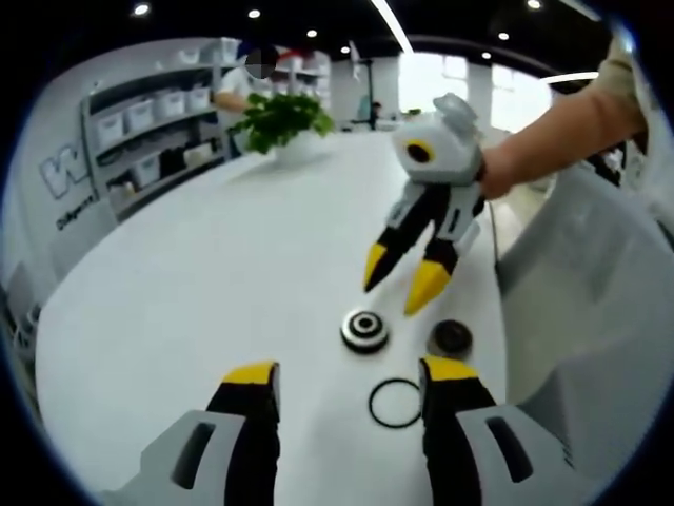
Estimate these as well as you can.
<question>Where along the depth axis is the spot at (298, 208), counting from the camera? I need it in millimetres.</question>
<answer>Depth: 444 mm.</answer>
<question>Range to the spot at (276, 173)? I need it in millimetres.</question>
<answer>It's roughly 695 mm from the lens.</answer>
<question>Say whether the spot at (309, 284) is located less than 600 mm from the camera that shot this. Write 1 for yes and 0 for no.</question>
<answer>1</answer>
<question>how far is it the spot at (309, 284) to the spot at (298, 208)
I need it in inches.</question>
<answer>Roughly 9.0 in.</answer>
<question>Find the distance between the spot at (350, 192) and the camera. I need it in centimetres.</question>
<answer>49.2 cm from the camera.</answer>
